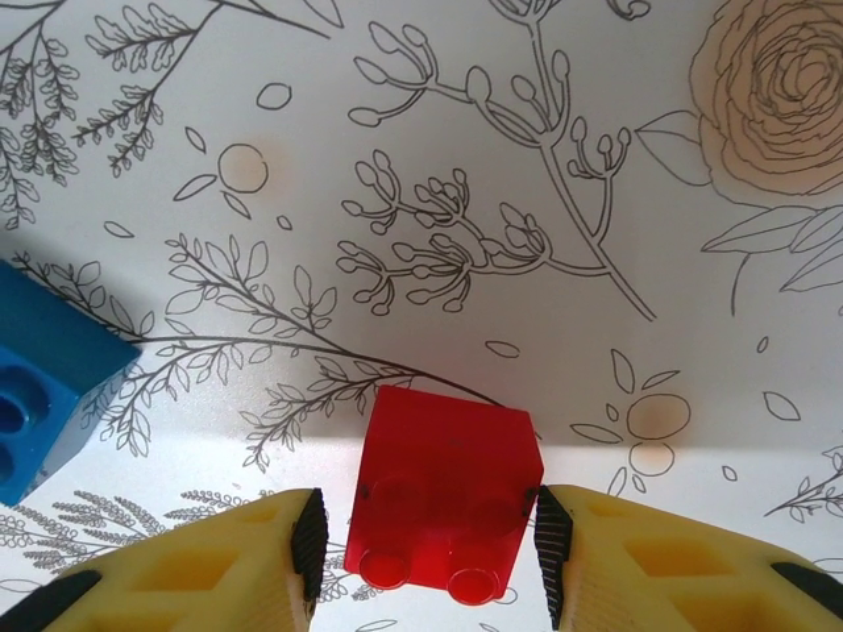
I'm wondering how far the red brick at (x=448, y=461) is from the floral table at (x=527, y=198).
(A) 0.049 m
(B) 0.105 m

A

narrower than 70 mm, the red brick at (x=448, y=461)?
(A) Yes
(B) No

A

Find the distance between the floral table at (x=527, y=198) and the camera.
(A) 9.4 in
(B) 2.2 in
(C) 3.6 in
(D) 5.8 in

C

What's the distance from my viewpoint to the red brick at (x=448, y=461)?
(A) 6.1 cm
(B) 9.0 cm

B

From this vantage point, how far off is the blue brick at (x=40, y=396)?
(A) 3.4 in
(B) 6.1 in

A

